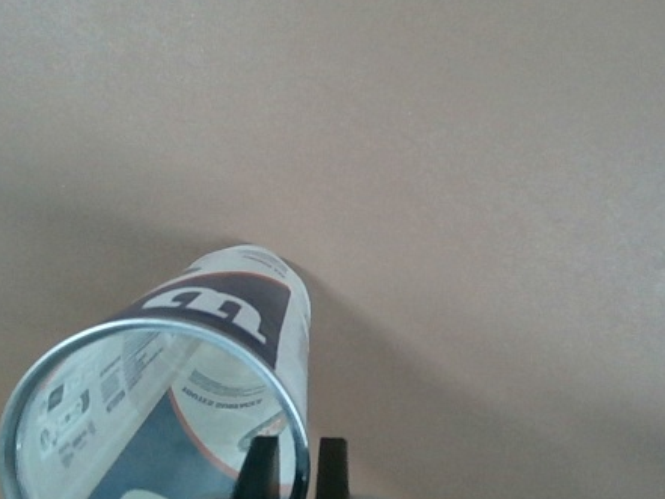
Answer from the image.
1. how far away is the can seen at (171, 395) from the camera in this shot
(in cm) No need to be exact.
24
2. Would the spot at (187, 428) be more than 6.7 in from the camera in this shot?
yes
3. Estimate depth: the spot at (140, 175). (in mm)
348
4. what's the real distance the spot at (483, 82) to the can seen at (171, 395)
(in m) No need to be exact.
0.23
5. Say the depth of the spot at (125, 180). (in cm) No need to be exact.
35
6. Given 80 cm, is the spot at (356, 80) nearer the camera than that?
yes
